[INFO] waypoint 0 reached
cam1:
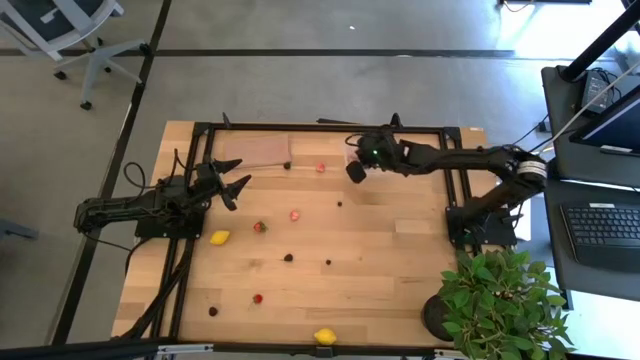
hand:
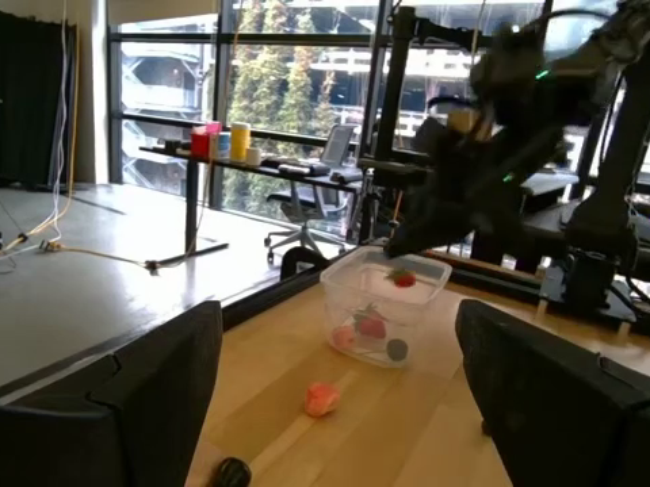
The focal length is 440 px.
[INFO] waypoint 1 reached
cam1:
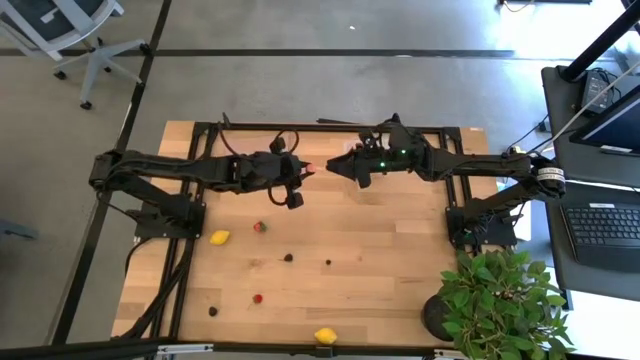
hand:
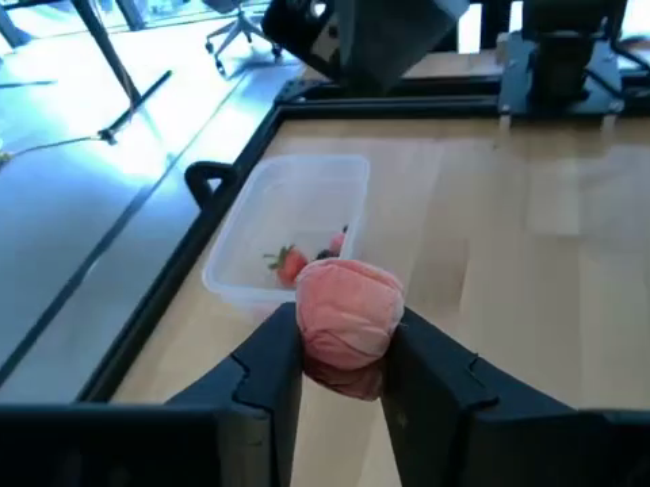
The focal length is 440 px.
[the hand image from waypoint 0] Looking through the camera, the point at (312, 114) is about 11.2 feet away.
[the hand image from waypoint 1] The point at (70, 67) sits 10.8 feet from the camera.
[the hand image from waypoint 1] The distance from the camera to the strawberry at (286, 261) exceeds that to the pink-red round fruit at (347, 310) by 1.1 feet.
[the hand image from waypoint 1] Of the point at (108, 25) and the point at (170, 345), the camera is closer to the point at (170, 345).
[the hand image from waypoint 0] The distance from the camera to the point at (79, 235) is 10.0 feet.
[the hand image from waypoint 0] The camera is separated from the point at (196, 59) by 12.4 feet.
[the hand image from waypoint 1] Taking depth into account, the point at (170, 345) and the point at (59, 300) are 5.1 feet apart.
